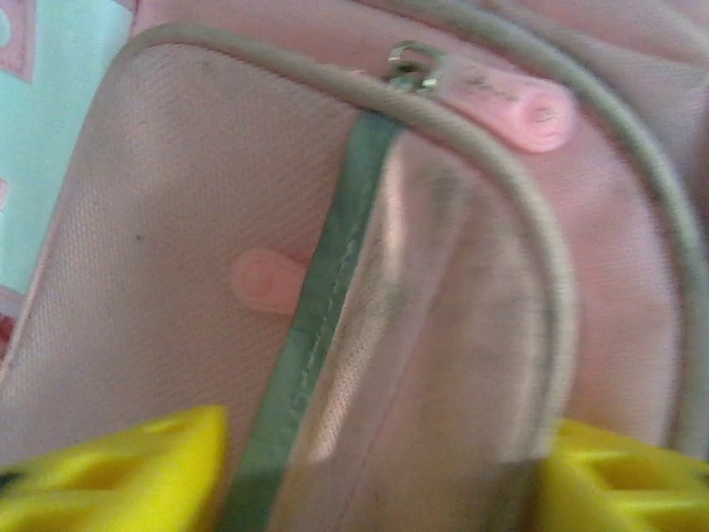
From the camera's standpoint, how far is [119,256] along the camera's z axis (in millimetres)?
114

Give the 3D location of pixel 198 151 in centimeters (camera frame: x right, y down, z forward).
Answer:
(-3.7, -2.8, 10.5)

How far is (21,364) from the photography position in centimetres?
12.5

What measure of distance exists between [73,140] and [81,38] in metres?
0.029

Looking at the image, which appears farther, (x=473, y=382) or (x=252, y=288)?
(x=252, y=288)

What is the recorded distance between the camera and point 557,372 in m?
0.068

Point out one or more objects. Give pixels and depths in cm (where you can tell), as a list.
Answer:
- small metal zip ring (411,62)
- soft pink backpack (167,222): 10.8 cm

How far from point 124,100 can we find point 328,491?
0.348 feet

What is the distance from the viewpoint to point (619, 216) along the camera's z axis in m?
0.081

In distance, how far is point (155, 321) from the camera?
109mm

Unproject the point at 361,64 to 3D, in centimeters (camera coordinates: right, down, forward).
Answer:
(0.2, -4.7, 10.1)

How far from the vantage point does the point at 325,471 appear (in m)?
0.078

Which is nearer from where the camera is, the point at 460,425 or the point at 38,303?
the point at 460,425

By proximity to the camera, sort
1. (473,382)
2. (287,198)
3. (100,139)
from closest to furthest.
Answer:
(473,382), (287,198), (100,139)

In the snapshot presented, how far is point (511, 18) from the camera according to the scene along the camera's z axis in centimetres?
9.3

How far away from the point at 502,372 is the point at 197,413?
0.057 meters

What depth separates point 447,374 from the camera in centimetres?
7.5
